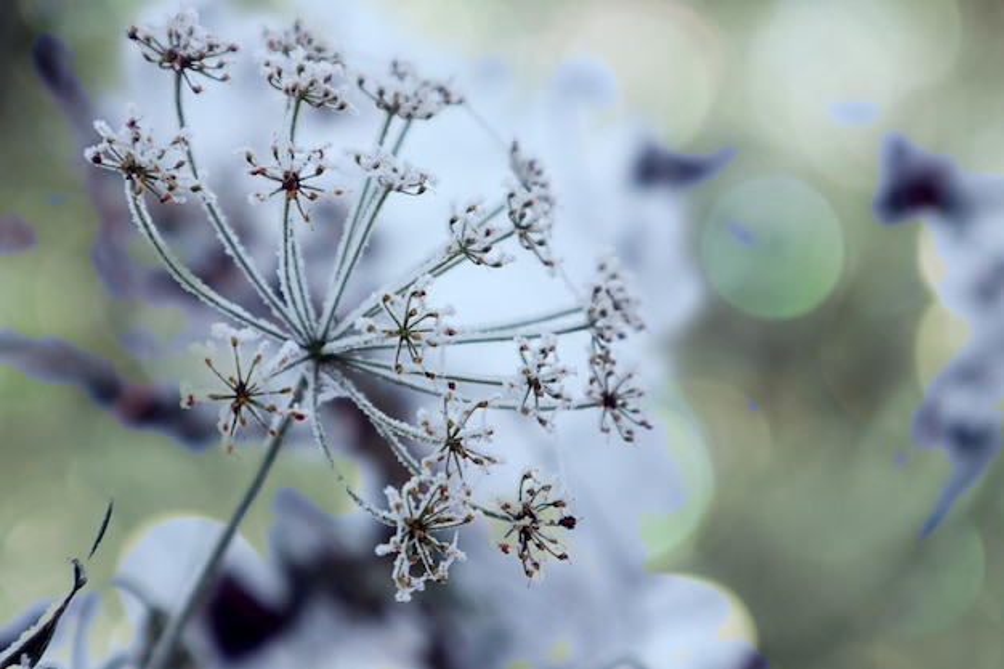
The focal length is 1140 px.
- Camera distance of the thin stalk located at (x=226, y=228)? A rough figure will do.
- The depth is 15 cm.
